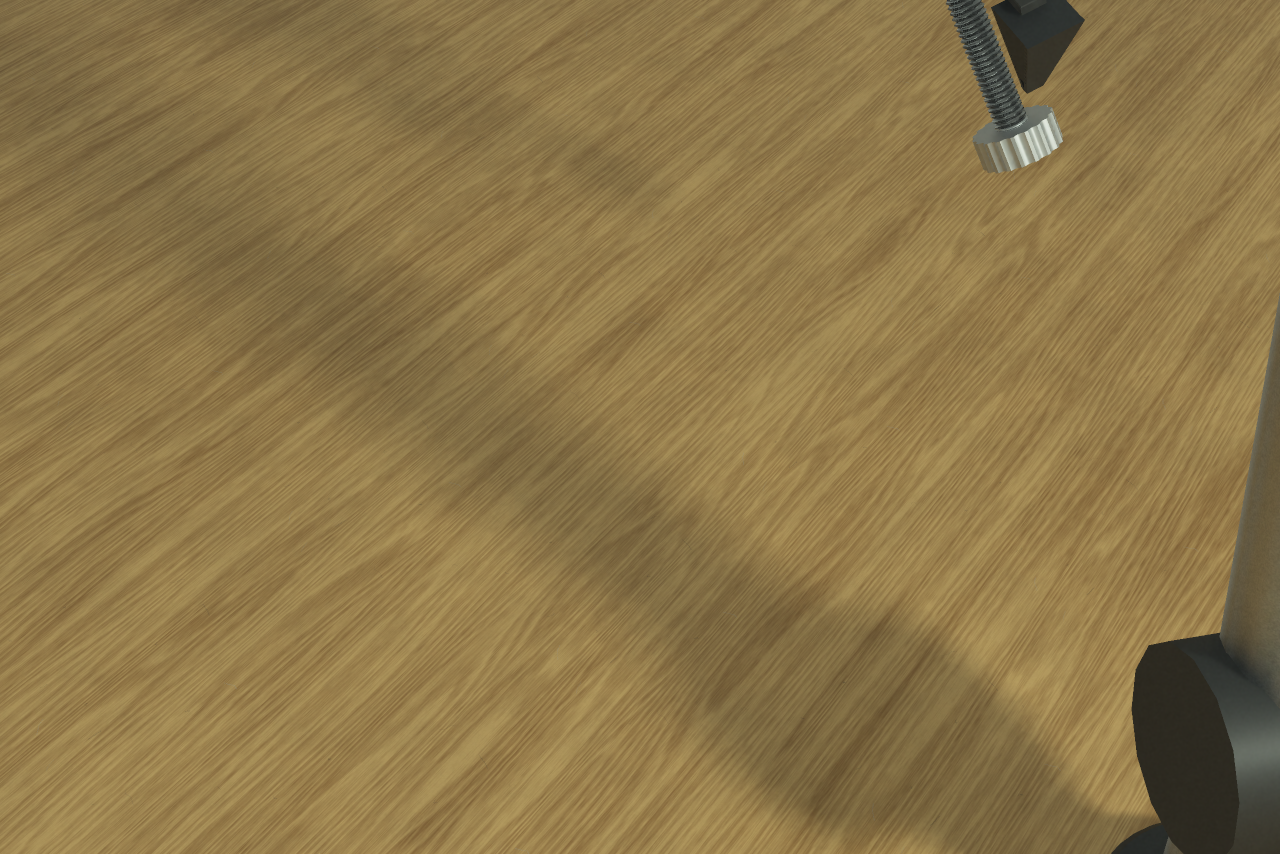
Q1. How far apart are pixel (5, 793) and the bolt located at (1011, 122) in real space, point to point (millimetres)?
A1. 658 millimeters

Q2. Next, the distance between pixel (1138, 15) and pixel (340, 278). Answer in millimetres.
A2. 767 millimeters

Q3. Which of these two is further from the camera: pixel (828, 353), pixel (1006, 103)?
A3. Pixel (828, 353)

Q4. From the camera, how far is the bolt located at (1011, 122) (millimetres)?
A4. 1050 millimeters

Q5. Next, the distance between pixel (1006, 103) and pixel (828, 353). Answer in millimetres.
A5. 263 millimeters

